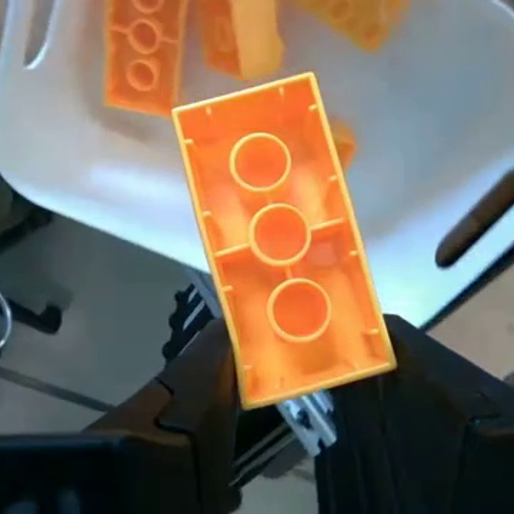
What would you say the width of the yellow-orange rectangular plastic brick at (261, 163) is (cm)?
3.0 centimetres
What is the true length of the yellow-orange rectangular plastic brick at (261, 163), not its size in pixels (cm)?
6.1 centimetres
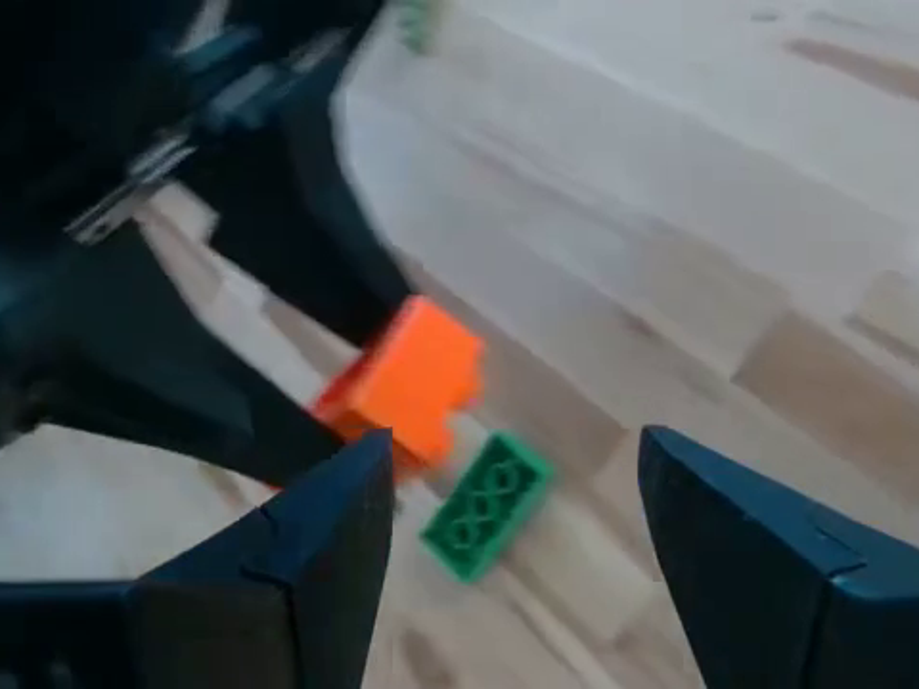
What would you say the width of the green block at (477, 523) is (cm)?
3.4 centimetres
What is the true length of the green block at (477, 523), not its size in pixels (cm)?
6.9 centimetres
